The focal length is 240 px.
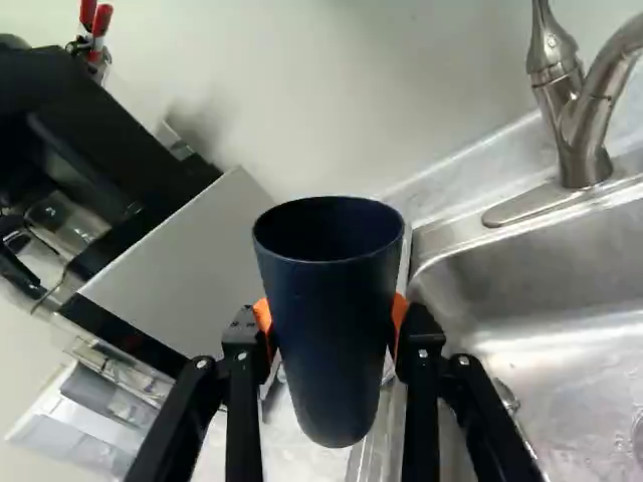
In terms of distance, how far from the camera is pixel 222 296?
0.387 m

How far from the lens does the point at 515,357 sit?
39.8 cm

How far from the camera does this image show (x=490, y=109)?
0.373 metres

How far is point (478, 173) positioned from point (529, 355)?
0.318m

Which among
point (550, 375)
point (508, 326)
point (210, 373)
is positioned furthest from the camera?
point (508, 326)

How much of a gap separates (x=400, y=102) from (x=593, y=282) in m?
0.398

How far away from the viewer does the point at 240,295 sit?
0.412 m

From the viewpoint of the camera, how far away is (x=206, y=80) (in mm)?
476

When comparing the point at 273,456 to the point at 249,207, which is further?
the point at 249,207

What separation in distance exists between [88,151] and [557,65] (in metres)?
0.600

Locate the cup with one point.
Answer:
(332, 332)

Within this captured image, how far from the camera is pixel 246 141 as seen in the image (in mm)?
534

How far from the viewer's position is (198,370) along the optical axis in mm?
114

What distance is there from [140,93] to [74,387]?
1.983 feet

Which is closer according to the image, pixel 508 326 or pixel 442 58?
pixel 442 58

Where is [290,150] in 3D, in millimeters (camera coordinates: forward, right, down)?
(517, -86, -216)

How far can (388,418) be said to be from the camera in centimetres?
27.8

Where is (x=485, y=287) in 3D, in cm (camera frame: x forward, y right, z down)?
(40.0, 25.9, 6.3)
